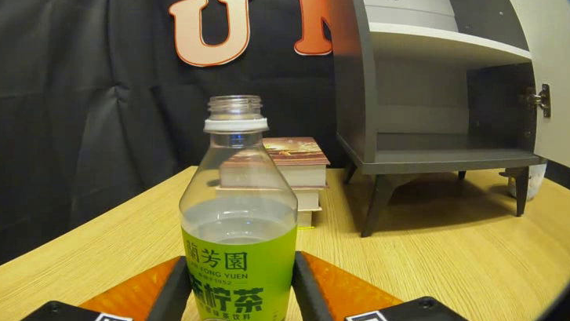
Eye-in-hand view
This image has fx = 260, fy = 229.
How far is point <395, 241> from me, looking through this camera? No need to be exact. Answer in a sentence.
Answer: Point <395, 241> sits 13 in from the camera.
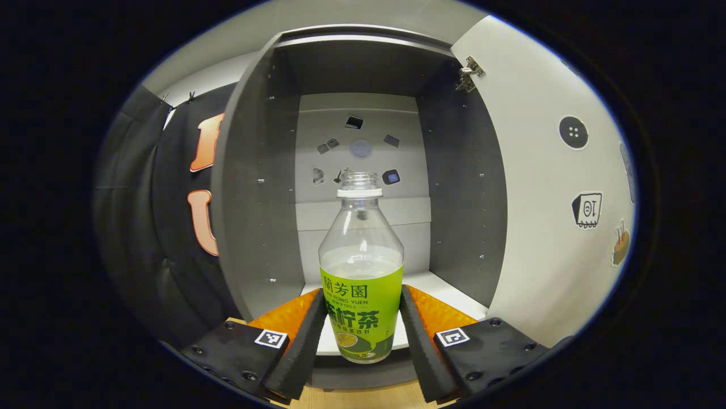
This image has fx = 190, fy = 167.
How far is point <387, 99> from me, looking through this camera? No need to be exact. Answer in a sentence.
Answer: Point <387, 99> sits 18 in from the camera.
